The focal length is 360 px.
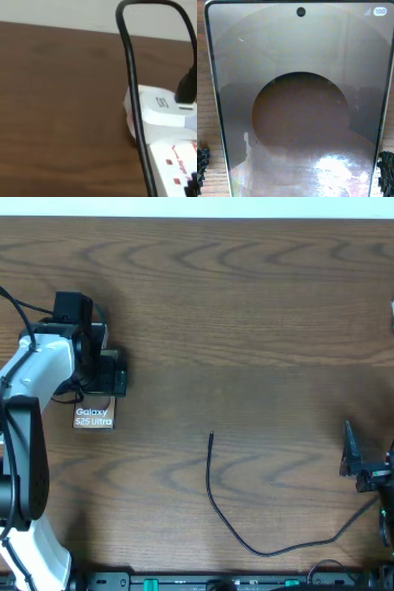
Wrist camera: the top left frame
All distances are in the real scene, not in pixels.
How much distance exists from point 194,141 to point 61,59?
219mm

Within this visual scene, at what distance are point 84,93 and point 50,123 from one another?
0.078 m

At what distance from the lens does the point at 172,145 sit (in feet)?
1.181

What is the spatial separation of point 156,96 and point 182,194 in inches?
3.60

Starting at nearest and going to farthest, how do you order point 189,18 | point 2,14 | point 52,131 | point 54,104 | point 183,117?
point 183,117
point 52,131
point 54,104
point 2,14
point 189,18

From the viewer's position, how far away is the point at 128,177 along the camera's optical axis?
0.344 m

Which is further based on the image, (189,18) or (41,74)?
(189,18)

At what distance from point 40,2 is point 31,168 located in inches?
13.44

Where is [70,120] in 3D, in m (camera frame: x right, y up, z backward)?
(-0.032, -0.023, -0.396)

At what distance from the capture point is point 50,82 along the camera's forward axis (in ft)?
1.479

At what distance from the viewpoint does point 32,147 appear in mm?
346

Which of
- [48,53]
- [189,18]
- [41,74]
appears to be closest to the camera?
[41,74]

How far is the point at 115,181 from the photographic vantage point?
336 mm

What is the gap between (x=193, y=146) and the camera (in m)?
0.361

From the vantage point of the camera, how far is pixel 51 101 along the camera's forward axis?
0.419m

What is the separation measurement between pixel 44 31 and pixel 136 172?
312 millimetres

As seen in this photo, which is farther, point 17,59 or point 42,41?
point 42,41

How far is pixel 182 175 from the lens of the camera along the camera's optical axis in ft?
1.089

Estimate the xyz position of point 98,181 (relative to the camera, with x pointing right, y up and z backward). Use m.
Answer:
(-0.001, -0.072, -0.331)

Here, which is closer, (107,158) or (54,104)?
(107,158)

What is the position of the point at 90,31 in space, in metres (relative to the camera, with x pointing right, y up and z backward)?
(-0.015, 0.112, -0.609)

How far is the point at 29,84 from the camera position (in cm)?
43.7

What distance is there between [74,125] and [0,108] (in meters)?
0.083
